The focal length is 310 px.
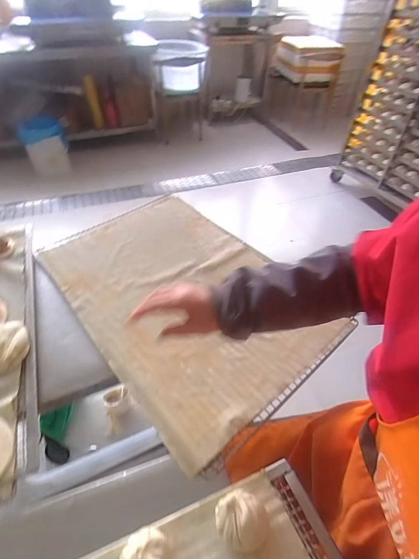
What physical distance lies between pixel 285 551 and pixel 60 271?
2.013 ft

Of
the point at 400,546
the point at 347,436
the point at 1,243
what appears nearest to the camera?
the point at 400,546

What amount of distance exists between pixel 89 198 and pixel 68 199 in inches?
5.65

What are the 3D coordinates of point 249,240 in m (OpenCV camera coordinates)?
(0.297, -0.285, 2.312)

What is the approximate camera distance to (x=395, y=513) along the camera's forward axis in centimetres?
28.1

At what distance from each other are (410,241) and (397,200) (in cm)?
225.8

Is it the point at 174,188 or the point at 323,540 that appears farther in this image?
the point at 174,188

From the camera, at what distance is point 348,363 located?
982mm

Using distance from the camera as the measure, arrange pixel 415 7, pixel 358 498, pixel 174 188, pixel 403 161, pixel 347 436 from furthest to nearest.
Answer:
1. pixel 174 188
2. pixel 403 161
3. pixel 415 7
4. pixel 347 436
5. pixel 358 498

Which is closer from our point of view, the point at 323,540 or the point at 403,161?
the point at 323,540

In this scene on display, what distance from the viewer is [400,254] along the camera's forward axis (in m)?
0.264

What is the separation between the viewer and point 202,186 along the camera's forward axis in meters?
2.590

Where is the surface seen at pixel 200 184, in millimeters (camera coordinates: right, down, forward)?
(-72, -789, 2596)

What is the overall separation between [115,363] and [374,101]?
7.459 feet

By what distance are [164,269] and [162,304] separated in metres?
0.259

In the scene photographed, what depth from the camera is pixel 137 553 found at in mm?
317

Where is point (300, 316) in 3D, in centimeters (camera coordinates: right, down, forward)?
(13.0, 5.3, 44.5)

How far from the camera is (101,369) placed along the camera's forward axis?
0.538 m

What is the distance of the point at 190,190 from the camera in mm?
2572

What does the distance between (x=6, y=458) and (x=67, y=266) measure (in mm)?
383

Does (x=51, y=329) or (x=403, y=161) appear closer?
(x=51, y=329)

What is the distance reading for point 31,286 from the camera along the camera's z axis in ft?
2.191

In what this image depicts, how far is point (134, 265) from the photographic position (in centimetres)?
69.3
